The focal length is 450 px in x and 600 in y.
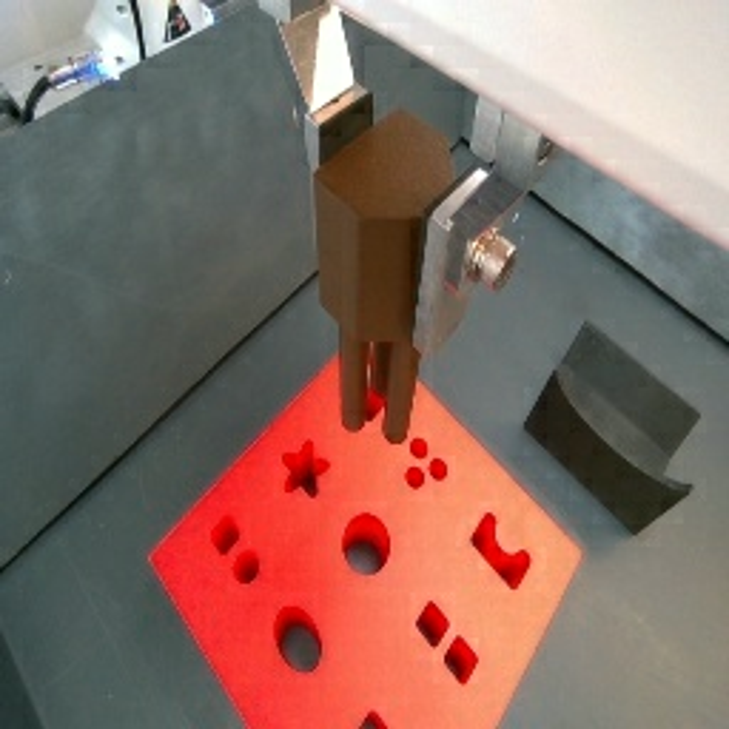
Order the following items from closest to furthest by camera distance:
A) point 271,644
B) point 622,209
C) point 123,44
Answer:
point 271,644
point 622,209
point 123,44

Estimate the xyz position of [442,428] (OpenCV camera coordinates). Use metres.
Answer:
(0.073, 0.038, 0.374)

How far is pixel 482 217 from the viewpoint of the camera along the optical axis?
0.106 metres

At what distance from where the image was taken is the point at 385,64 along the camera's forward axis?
503 mm

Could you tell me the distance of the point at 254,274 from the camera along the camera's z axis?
1.503 ft

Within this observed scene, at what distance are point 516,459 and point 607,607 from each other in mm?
115

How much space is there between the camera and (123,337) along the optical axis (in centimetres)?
39.1

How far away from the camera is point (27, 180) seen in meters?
0.345

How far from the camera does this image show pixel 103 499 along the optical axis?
38.5 cm

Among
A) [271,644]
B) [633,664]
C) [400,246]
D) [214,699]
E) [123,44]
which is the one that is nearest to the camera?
[400,246]

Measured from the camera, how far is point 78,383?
14.72 inches

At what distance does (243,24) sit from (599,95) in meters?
0.450

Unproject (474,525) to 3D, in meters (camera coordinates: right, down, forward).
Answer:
(0.090, 0.090, 0.340)

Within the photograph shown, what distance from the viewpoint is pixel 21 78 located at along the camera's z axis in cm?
60.4

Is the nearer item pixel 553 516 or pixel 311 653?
pixel 311 653

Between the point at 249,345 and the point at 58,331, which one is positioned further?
the point at 249,345

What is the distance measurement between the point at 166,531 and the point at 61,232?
0.204m

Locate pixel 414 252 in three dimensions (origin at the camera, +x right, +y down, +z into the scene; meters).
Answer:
(0.017, -0.025, 0.130)

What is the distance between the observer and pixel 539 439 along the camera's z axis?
16.76 inches

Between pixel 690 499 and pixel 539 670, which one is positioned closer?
pixel 539 670

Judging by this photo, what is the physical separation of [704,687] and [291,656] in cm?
32.0

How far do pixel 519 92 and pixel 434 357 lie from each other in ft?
1.301
